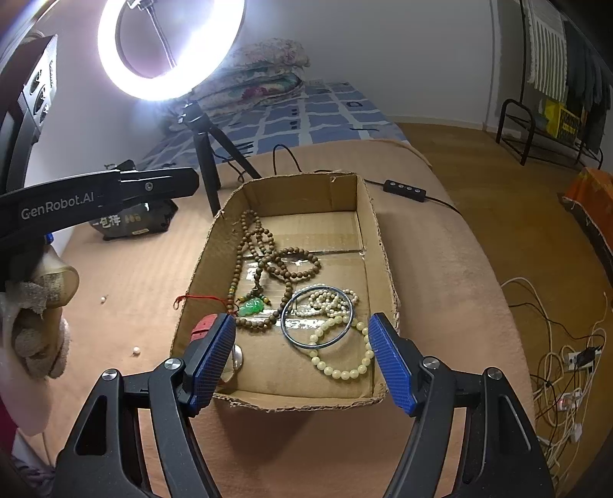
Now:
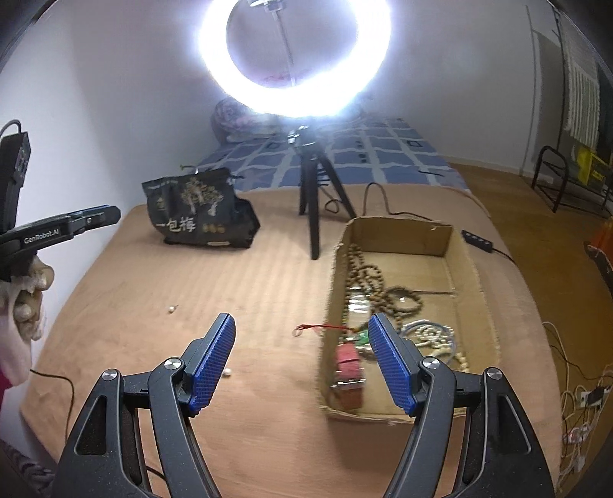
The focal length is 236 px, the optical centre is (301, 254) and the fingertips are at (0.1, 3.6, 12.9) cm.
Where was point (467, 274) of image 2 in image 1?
[370, 226]
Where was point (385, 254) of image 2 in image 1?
[287, 216]
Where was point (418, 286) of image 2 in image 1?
[317, 246]
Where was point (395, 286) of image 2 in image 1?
[288, 248]
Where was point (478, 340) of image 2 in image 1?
[383, 304]
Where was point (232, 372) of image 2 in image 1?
[140, 350]
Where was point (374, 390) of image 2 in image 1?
[254, 366]
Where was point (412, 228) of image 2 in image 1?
[311, 183]
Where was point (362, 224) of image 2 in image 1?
[254, 188]
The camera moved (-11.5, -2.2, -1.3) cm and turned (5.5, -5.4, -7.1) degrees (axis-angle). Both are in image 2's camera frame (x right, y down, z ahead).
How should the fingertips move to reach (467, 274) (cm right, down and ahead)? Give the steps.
Match in image 1: (370, 226)
Lens distortion: too large to triangulate
Depth by eye ≈ 24.3 cm
Right of the camera ≈ 21.0 cm
Down from the camera ≈ 2.5 cm
From the fingertips = (right, down, depth) - fingertips = (21.0, 2.5, 24.3) - (0.1, 3.6, 12.9) = (20.9, -1.1, 11.4) cm
Is that point where the fingertips would close? no
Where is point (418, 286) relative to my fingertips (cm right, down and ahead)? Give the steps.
Match in image 1: (317, 246)
Lens distortion: too large to triangulate
Depth by eye ≈ 29.5 cm
Right of the camera ≈ 16.1 cm
Down from the camera ≈ 4.4 cm
From the fingertips = (right, down, depth) - fingertips = (16.1, 4.4, 29.5) - (0.1, 3.6, 12.9) = (16.0, 0.8, 16.6) cm
Is that point where the fingertips would close? no
